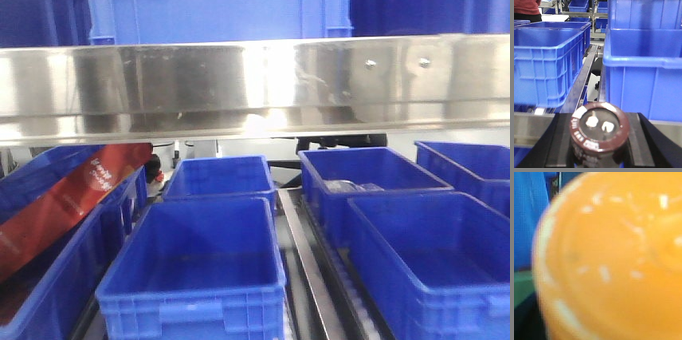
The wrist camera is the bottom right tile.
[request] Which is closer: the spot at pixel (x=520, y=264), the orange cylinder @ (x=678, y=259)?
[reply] The orange cylinder @ (x=678, y=259).
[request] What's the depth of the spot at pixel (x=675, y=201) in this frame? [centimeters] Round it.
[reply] The camera is 8 cm from the spot at pixel (x=675, y=201).
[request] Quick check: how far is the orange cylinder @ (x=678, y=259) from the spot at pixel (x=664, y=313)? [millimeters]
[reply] 11 mm
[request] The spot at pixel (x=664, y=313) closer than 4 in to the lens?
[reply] Yes
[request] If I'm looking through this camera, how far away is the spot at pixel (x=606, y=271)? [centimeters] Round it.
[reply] About 8 cm.
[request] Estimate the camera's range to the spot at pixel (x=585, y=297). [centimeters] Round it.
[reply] 8 cm, roughly.
